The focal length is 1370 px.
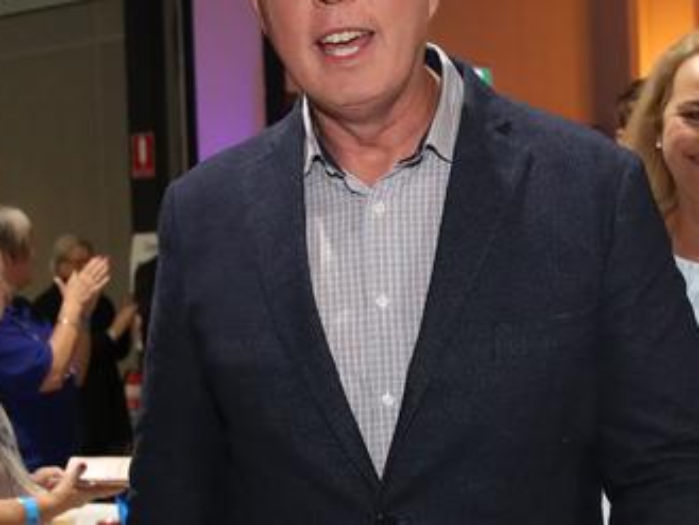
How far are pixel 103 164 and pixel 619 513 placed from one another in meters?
7.68

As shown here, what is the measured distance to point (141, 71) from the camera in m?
6.20

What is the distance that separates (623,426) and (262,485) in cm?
38

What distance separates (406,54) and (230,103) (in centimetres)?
487

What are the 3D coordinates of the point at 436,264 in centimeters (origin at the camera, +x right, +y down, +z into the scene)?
(9, 0, 139)

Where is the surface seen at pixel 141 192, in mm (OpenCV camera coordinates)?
(-929, -316, 6257)

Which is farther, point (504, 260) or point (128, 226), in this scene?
point (128, 226)

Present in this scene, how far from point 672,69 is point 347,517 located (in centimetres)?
132

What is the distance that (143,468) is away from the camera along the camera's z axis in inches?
59.7

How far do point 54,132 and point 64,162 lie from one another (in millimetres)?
219

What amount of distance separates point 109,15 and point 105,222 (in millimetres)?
1293

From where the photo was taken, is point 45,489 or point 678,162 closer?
point 678,162

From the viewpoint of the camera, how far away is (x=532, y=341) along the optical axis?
4.46 feet

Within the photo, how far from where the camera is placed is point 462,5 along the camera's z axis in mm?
8038

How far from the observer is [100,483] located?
287cm

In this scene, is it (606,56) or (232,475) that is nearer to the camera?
(232,475)

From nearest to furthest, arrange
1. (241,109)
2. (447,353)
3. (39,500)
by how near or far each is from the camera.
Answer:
(447,353), (39,500), (241,109)

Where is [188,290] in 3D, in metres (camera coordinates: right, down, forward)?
(-0.17, 0.03, 1.50)

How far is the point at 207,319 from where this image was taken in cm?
147

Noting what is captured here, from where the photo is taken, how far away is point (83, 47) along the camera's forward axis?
8.85m

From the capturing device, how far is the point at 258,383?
4.65 ft

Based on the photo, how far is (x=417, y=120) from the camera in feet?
5.05

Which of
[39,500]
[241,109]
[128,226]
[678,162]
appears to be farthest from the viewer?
[128,226]
